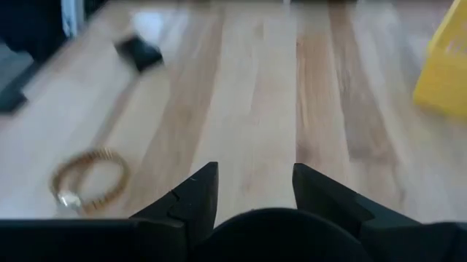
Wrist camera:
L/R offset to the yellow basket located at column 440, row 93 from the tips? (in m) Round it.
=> Right by 0.17 meters
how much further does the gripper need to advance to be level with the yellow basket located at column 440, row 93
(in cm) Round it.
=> About 11 centimeters
